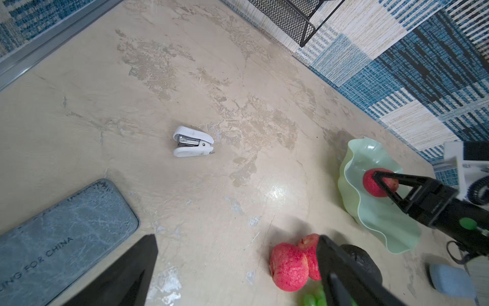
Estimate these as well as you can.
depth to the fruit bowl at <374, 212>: 412 mm
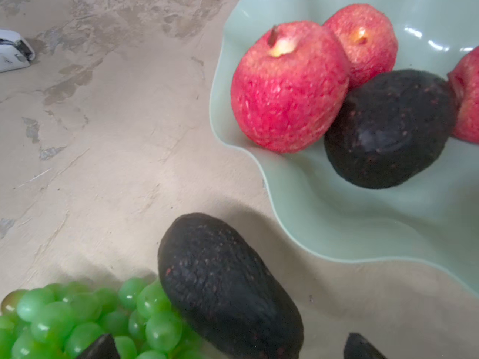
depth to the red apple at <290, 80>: 106 mm
